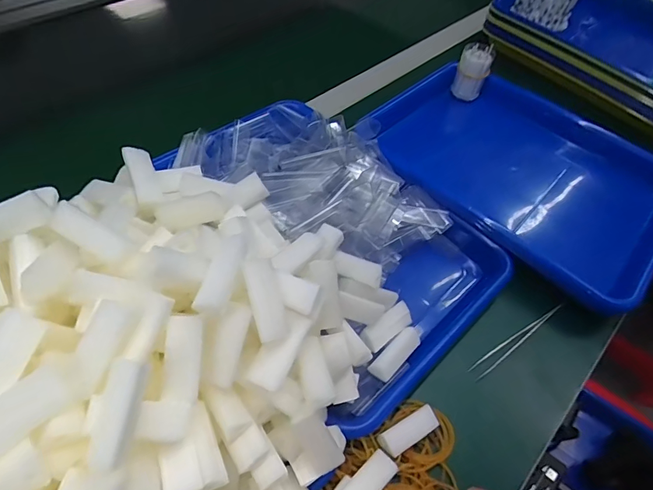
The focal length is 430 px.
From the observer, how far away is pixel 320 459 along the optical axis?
0.857ft

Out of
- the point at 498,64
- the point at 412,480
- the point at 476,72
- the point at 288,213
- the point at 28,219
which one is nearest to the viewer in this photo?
the point at 28,219

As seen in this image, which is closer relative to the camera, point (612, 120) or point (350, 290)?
point (350, 290)

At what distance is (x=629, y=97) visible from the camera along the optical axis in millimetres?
631

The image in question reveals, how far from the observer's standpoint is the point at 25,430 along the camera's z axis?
18.7cm

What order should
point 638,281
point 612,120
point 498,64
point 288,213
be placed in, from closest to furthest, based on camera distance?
1. point 288,213
2. point 638,281
3. point 612,120
4. point 498,64

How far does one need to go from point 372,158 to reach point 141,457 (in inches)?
13.33

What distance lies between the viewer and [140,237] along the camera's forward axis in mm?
284

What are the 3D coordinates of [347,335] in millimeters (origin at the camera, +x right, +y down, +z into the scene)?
(15, 64, 303)

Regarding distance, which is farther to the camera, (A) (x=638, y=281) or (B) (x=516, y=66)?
(B) (x=516, y=66)

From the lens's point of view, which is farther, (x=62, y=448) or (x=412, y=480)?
(x=412, y=480)

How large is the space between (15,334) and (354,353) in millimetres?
197

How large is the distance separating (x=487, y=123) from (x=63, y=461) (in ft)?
2.064

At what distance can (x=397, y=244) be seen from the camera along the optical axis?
0.421m

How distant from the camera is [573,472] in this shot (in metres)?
0.589

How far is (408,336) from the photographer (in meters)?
0.340

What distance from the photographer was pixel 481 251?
436 millimetres

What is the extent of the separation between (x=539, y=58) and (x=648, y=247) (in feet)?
1.294

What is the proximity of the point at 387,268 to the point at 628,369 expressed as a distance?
1048 mm

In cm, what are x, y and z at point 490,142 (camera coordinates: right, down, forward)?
(24.5, -15.3, 64.1)

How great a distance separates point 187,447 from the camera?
218 mm

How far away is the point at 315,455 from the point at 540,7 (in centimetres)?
74.3

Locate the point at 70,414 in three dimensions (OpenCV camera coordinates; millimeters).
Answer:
(-117, 77, 196)
